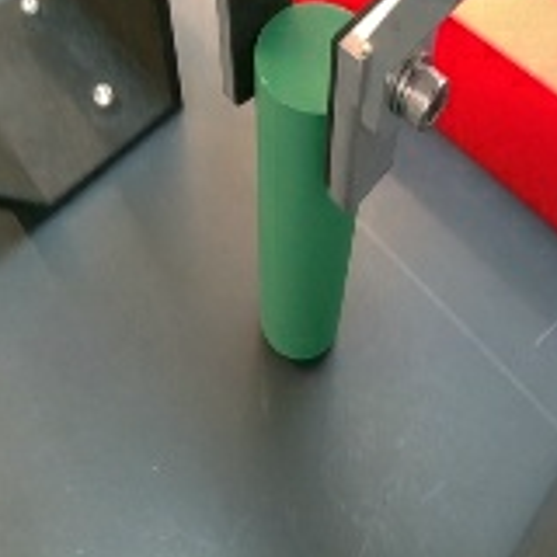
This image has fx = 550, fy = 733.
distance camera the slim green cylinder peg near (297, 217)
Answer: Around 16.9 centimeters.
dist the slim green cylinder peg near (297, 217) to the fixture near (53, 60)?
Answer: Around 18.4 centimeters.
What's the camera depth reading for the fixture near (53, 60)?
Answer: Around 28.2 centimeters.
What's the camera's distance to point (175, 499)?
Answer: Around 20.0 centimeters.
How far is point (46, 492) to point (510, 294)?
Answer: Around 19.4 centimeters.
Could you check if point (46, 492) is closer to the camera than 34 centimeters?
Answer: Yep.
